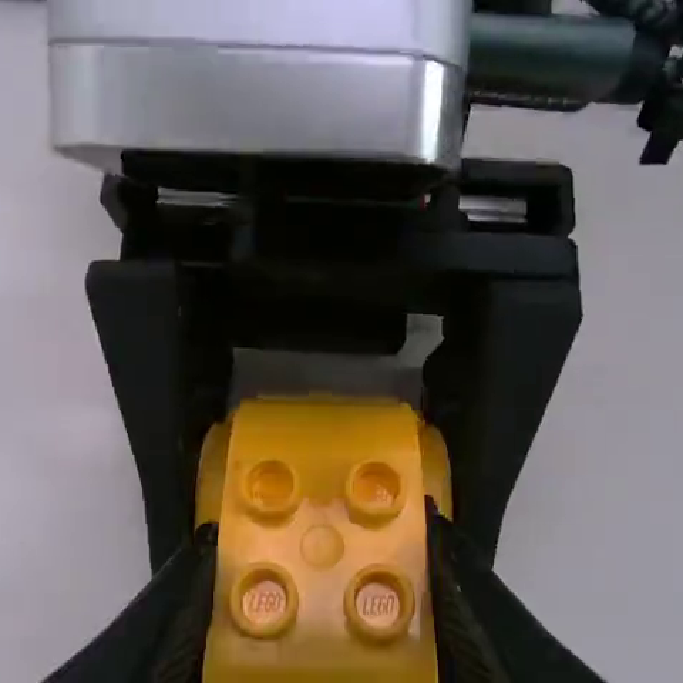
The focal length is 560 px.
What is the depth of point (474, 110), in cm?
26.1
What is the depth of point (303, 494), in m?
0.09
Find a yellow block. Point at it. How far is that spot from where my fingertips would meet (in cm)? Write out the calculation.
Where the fingertips would meet: at (323, 548), depth ≈ 9.5 cm
Yellow block: at (319, 511), depth ≈ 8.8 cm
Forward = object depth - fingertip depth = 8.8 - 9.5 = -0.7 cm
Right of the fingertips ≈ -0.1 cm
Down from the fingertips ≈ -0.8 cm
Straight-line distance = sqrt(forward^2 + right^2 + down^2) = sqrt((-0.7)^2 + (-0.1)^2 + (-0.8)^2) = 1.1 cm
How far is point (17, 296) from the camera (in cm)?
19.1
